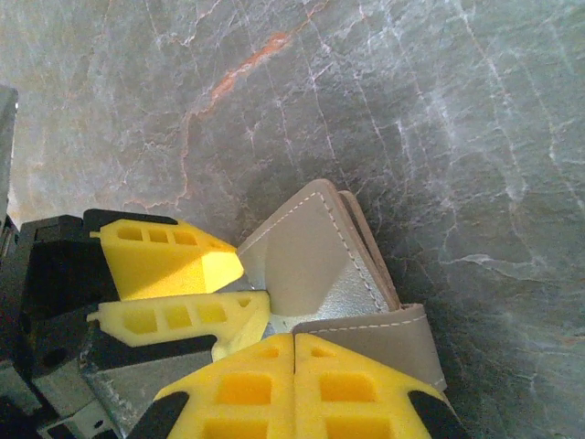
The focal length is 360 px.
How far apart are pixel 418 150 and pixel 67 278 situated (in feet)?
0.446

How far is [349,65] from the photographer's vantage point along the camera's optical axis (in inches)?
4.46

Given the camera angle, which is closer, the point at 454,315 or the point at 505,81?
the point at 505,81

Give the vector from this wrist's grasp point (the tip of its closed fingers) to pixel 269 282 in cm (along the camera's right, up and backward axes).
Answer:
(-1.1, 1.0, -4.6)

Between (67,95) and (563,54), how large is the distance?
12.83 inches

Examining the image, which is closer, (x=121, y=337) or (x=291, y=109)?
(x=121, y=337)

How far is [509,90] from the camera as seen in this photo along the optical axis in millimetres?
86

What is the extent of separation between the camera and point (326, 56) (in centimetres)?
11.8

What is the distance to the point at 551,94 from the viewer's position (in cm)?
8.1

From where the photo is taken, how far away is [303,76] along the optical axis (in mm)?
126

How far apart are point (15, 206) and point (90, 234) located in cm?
55.8

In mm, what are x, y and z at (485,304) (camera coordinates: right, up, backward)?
(55, -26, -104)

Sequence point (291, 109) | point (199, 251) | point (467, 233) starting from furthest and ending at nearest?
point (199, 251), point (291, 109), point (467, 233)

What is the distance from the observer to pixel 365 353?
9.2 centimetres

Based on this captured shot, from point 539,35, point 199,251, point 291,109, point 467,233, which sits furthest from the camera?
point 199,251

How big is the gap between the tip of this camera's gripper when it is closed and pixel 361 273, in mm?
26

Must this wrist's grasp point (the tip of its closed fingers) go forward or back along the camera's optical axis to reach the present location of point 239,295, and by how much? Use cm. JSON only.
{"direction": "forward", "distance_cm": 4.3}

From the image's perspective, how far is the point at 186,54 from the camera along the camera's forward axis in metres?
0.168

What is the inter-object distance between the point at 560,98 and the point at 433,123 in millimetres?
29

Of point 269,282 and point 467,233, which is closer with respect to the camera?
point 467,233

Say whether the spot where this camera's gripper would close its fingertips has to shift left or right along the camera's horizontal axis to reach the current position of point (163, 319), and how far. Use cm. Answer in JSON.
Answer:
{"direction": "left", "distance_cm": 4.4}

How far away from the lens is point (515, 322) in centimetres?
9.9

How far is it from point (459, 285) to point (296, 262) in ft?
0.167

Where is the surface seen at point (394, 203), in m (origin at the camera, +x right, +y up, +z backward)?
(0.032, 0.004, -0.115)

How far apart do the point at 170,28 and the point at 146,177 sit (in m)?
0.094

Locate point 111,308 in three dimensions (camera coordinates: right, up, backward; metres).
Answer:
(-0.059, -0.029, -0.113)

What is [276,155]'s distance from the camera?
0.145m
